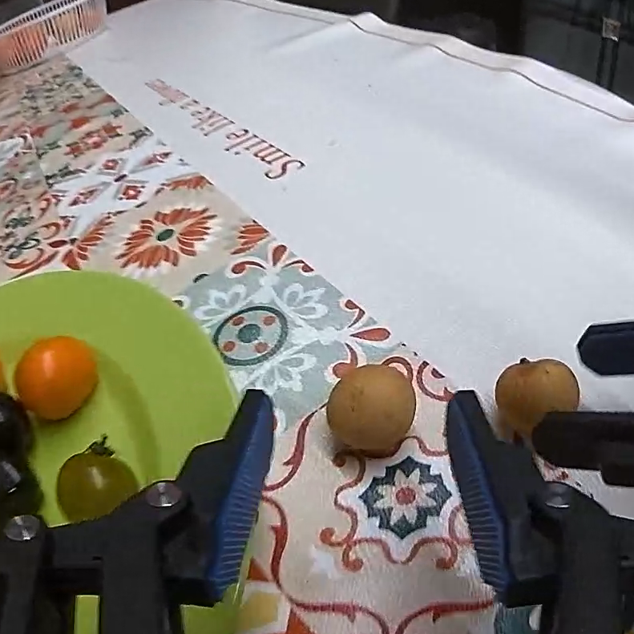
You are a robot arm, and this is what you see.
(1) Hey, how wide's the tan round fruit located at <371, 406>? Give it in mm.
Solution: 27mm
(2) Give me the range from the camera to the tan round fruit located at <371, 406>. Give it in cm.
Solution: 14.5cm
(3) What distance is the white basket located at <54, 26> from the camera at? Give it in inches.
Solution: 24.8in
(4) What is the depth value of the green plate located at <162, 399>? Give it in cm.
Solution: 15.9cm
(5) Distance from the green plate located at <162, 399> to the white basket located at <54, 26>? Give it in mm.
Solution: 791mm
